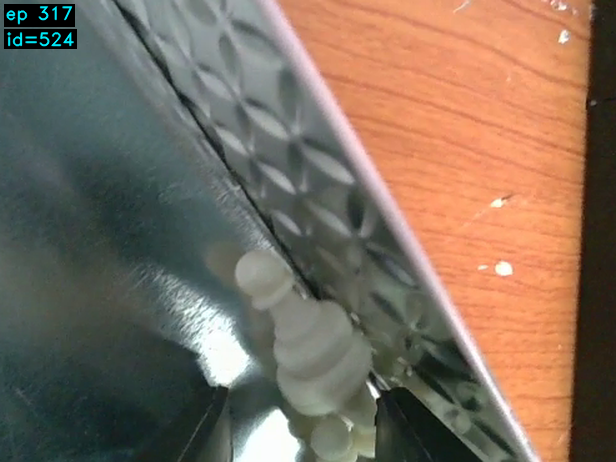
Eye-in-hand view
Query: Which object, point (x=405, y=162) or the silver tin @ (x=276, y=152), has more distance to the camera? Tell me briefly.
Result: I think point (x=405, y=162).
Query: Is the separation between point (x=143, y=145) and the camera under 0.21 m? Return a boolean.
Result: True
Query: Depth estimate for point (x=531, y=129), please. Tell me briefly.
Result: It's about 0.140 m away.
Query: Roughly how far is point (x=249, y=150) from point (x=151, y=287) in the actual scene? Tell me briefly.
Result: roughly 0.033 m
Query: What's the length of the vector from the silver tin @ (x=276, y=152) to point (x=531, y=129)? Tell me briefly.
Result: Somewhere around 0.097 m.
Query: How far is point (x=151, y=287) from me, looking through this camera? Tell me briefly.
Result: Somewhere near 0.093 m.
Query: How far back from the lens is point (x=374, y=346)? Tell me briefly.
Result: It's 0.094 m away.
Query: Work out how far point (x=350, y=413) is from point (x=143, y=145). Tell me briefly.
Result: Roughly 0.064 m in a straight line.
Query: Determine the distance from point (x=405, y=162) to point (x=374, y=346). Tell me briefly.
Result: I'd say 0.049 m.
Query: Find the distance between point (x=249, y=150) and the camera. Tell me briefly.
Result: 0.082 m from the camera.
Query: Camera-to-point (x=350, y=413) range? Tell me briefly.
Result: Somewhere near 0.092 m.
